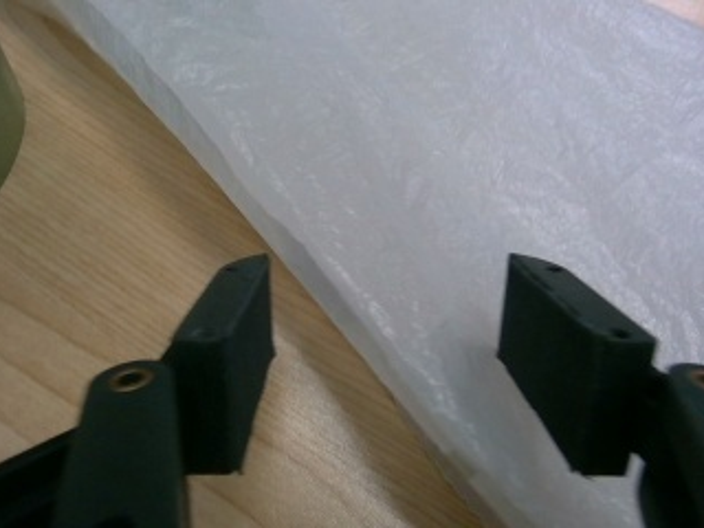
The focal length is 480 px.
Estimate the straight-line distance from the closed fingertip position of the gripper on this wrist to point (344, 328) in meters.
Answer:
0.017

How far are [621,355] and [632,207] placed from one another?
0.338 feet

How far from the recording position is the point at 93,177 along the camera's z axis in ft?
0.483

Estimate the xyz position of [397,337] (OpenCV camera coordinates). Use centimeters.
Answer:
(1.1, 1.9, 12.2)

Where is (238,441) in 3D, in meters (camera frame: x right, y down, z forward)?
(-0.017, 0.027, 0.073)

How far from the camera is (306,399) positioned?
0.113 m

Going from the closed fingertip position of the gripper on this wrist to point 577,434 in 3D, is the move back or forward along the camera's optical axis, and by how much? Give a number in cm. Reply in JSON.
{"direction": "back", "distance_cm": 4.0}

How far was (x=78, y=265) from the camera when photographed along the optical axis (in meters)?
0.129

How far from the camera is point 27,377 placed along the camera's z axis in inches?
4.40

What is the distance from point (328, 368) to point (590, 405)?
0.062 m

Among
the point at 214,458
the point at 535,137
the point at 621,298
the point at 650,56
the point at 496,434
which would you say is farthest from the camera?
the point at 650,56

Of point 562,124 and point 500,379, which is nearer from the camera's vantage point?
point 500,379

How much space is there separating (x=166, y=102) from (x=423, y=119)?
9.1 cm

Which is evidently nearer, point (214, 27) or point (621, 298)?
point (621, 298)

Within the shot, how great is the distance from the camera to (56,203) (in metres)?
0.141

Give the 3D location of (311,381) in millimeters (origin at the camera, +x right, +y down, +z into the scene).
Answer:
(-10, 28, 115)

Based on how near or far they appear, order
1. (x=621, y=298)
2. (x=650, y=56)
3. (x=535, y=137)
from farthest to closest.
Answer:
1. (x=650, y=56)
2. (x=535, y=137)
3. (x=621, y=298)

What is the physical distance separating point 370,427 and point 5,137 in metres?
0.139

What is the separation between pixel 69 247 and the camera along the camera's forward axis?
133mm

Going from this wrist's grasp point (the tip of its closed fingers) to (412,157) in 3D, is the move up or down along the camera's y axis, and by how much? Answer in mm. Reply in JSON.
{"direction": "up", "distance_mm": 44}

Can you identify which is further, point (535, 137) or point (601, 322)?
point (535, 137)

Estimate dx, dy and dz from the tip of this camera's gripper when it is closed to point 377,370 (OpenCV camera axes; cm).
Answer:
(-0.1, 1.8, 0.5)

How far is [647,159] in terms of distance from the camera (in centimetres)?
16.5

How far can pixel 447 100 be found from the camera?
0.581 feet

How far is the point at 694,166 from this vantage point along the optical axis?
16.4 centimetres

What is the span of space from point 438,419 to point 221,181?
3.73 inches

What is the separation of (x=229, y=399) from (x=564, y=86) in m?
0.176
